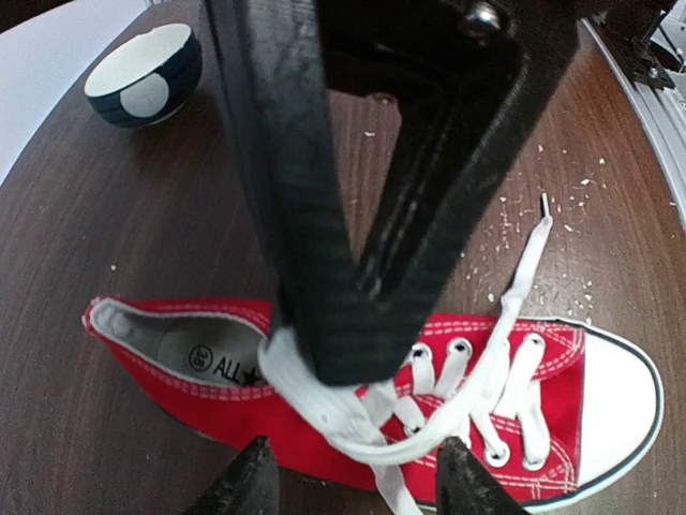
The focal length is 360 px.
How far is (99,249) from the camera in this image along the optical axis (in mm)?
225

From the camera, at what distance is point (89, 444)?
162 millimetres

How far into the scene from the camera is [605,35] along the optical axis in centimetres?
30.2

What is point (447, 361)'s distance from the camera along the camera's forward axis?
5.03 inches

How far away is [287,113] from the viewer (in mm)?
40

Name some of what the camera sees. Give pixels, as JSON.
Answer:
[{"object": "lace strand", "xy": [429, 445]}]

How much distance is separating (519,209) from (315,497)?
7.81 inches

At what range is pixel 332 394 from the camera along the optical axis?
0.062m

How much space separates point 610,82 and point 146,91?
427mm

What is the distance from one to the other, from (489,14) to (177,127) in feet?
0.994

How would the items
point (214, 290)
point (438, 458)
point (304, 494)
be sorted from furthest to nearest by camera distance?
point (214, 290)
point (304, 494)
point (438, 458)

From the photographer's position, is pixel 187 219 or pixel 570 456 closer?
pixel 570 456

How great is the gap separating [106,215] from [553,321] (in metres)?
0.319

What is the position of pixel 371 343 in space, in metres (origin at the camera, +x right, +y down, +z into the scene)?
(0.003, 0.012, 0.056)

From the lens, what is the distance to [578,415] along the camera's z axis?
0.114 m

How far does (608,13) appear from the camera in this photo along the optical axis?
287 millimetres

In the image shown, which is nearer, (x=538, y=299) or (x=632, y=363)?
(x=632, y=363)

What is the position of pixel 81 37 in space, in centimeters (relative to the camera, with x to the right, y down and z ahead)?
(-42.5, -36.4, 37.7)
